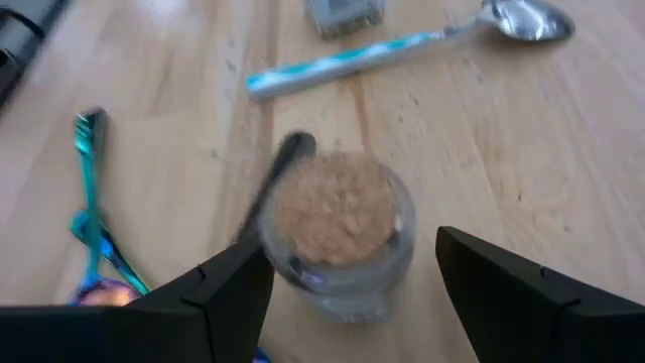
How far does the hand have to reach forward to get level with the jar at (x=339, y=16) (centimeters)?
approximately 10.8 centimeters
